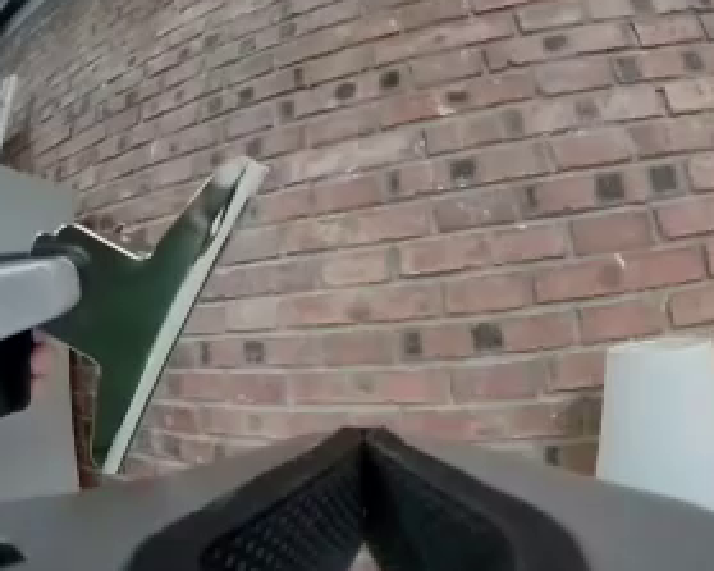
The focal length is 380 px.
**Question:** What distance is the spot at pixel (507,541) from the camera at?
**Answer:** approximately 59 mm

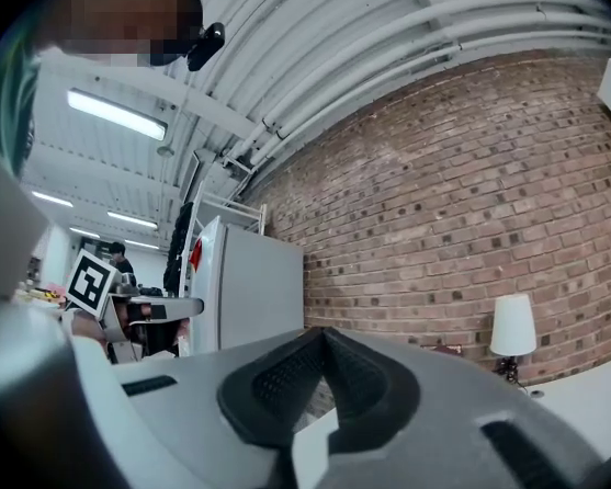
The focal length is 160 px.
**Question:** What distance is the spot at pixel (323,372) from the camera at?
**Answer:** approximately 98 mm

